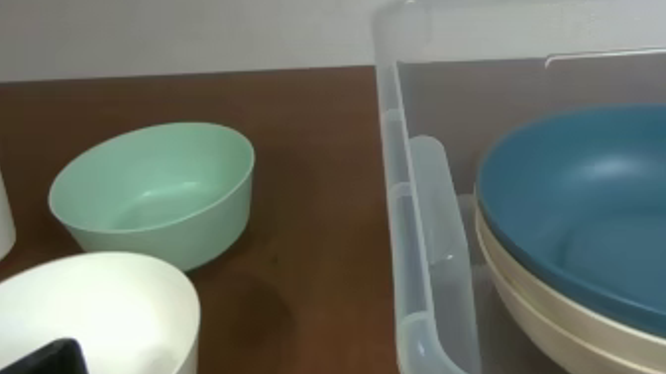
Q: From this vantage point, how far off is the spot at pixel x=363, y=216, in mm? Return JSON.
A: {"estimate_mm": 417}
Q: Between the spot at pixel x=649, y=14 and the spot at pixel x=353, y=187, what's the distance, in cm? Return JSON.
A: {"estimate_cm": 21.8}
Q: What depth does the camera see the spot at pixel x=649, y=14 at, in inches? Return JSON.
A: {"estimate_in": 13.4}
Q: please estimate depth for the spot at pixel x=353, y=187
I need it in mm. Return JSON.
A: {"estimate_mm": 447}
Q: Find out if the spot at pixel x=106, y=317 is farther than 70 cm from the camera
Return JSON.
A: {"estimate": false}
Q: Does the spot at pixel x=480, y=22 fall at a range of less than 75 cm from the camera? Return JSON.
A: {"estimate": true}
